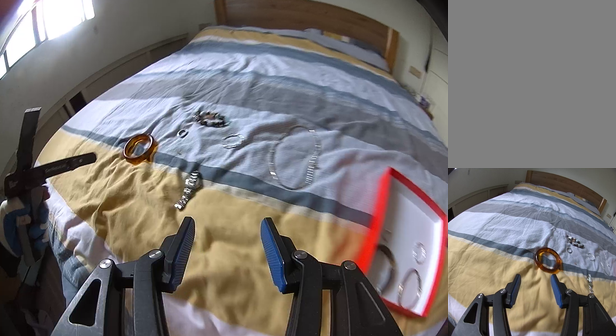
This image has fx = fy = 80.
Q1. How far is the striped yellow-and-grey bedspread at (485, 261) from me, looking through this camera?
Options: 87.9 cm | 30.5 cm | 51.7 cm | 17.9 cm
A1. 17.9 cm

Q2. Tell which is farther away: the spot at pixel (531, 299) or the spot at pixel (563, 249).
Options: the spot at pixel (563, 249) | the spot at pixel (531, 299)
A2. the spot at pixel (563, 249)

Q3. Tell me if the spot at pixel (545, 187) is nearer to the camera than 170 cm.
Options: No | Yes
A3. Yes

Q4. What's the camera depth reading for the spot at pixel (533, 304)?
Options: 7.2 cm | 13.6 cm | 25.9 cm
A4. 13.6 cm

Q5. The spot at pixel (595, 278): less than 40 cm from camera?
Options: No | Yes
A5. Yes

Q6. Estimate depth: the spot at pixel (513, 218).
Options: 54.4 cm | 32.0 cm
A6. 32.0 cm

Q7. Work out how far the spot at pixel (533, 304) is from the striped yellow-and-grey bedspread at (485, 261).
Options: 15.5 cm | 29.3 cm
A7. 15.5 cm

